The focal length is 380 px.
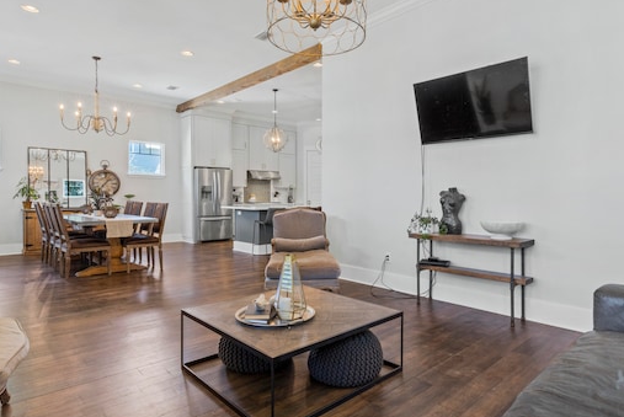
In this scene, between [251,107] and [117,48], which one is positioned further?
[251,107]

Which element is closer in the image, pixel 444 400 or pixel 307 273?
pixel 444 400

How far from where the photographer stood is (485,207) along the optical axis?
3.59m

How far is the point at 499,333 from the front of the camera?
9.80ft

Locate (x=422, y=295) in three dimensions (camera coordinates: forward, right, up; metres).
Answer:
(4.12, 1.22, -0.96)

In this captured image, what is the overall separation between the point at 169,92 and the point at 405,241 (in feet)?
20.9

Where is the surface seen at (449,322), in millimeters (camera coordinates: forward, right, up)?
(3271, 1212, -1002)

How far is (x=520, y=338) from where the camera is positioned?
2.87m

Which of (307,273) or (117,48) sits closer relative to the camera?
(307,273)

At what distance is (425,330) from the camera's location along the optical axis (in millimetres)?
3092

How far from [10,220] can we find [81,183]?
4.34 feet

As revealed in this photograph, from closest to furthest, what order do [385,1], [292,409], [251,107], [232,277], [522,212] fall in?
[292,409] < [522,212] < [385,1] < [232,277] < [251,107]

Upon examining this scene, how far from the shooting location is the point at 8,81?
23.7 feet

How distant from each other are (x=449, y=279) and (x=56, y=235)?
5.47 metres

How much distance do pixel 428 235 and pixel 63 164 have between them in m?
7.37

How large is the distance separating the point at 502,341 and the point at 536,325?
584 millimetres

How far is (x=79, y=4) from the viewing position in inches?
175

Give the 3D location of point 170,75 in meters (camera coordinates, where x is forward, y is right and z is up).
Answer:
(7.06, -2.55, 2.42)

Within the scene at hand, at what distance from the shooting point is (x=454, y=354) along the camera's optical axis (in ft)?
8.54

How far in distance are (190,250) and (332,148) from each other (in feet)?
13.6

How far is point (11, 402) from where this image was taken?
2117mm

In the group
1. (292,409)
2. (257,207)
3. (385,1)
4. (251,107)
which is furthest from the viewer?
(251,107)

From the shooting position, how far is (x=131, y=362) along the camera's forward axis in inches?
103
